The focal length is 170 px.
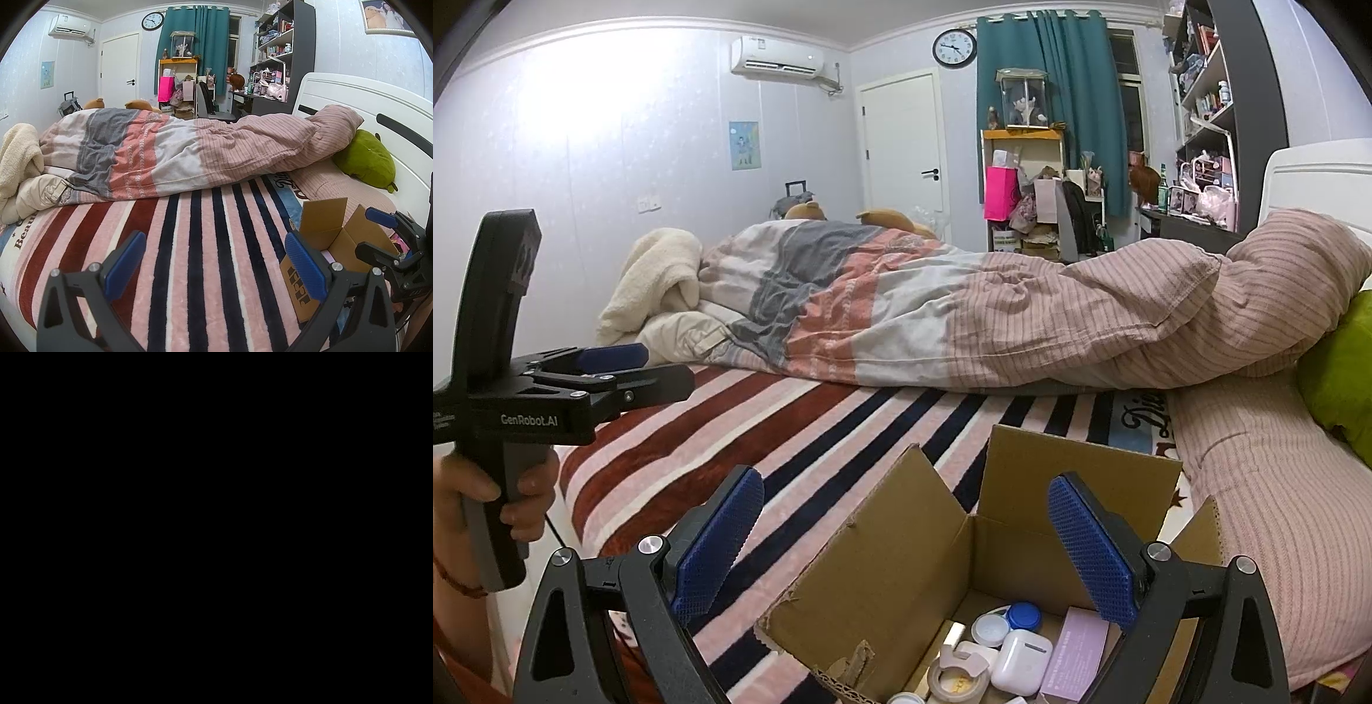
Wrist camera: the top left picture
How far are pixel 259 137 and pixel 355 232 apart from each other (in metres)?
0.42

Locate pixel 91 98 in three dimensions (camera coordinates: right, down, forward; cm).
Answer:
(-223.6, -153.3, 208.1)

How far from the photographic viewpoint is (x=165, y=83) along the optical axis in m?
2.08

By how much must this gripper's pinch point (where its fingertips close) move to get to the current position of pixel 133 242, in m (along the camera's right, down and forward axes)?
(-0.052, 0.003, -0.038)

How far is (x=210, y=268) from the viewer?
31.7cm

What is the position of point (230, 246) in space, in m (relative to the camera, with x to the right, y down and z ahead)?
(0.033, 0.149, 0.370)

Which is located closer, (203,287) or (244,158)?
(203,287)

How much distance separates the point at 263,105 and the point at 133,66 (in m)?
2.45

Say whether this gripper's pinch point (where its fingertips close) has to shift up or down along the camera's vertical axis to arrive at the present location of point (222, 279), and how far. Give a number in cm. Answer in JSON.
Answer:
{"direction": "down", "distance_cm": 16.0}

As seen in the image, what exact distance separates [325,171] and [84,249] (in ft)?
2.80

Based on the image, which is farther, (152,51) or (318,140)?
(152,51)

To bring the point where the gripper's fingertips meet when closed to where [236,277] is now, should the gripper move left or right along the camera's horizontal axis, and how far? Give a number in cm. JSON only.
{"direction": "right", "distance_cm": 4.4}

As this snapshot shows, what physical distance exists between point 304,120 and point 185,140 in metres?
0.41

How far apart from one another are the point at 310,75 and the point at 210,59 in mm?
1805

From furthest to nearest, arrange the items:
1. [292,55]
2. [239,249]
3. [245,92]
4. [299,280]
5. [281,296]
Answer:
[245,92] → [292,55] → [239,249] → [281,296] → [299,280]

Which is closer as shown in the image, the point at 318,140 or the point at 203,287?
the point at 203,287

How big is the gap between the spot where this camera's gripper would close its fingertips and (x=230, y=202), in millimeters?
388

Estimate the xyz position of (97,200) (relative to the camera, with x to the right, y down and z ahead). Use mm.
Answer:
(-379, 56, 434)

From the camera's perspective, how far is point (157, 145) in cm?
51.4

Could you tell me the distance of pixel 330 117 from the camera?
49.2 centimetres

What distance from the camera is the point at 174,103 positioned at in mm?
2291

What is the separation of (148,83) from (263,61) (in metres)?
1.92

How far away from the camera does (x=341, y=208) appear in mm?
271

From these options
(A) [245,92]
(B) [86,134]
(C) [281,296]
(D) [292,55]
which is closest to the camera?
(C) [281,296]

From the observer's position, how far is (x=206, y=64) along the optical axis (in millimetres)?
2177

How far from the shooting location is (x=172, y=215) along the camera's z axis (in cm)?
44.3

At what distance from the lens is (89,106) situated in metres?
0.52
